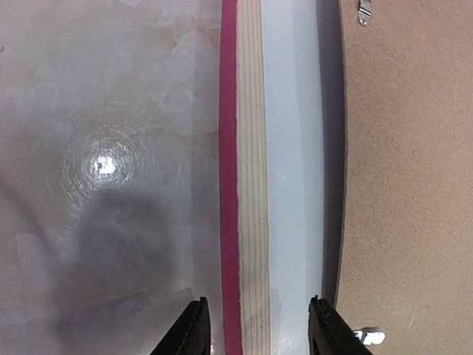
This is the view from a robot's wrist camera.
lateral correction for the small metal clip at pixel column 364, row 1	Right
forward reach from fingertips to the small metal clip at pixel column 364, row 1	12 cm
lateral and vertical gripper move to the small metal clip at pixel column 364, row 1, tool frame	Right by 7 cm and up by 12 cm
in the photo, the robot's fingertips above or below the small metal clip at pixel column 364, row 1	Below
